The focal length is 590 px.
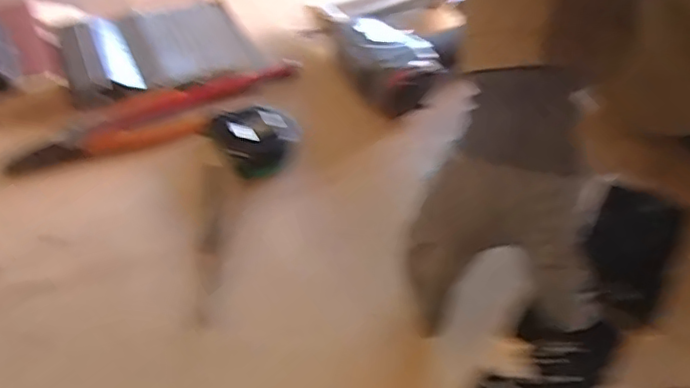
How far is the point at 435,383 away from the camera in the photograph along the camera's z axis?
38.1 centimetres

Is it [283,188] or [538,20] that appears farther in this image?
[283,188]

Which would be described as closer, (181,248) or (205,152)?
(181,248)

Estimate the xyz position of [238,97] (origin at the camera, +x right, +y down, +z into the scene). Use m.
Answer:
(-0.104, -0.093, 0.553)

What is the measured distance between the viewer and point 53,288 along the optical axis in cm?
41.2

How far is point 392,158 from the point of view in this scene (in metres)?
0.520

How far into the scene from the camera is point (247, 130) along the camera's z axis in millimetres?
502

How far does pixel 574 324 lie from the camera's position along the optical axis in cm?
33.4

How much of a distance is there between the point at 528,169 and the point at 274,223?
7.84 inches

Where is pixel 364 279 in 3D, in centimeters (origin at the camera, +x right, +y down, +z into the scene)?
(1.2, 6.1, 42.7)

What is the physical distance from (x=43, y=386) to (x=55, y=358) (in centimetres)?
1.9

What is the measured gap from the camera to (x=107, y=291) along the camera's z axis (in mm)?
419

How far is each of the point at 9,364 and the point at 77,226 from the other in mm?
122

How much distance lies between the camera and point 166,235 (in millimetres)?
457

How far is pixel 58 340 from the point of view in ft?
1.269

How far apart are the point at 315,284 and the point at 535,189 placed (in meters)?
0.167

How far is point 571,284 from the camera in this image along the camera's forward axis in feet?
1.111

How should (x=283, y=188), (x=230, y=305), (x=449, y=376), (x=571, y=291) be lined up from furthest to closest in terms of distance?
(x=283, y=188)
(x=230, y=305)
(x=449, y=376)
(x=571, y=291)

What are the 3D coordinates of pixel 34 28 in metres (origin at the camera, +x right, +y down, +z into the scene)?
(-0.312, -0.167, 0.548)

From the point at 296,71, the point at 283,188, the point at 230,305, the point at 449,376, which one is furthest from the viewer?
the point at 296,71

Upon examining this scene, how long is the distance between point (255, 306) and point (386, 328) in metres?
0.095

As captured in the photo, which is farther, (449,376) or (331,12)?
(331,12)

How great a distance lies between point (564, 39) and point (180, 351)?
1.033ft
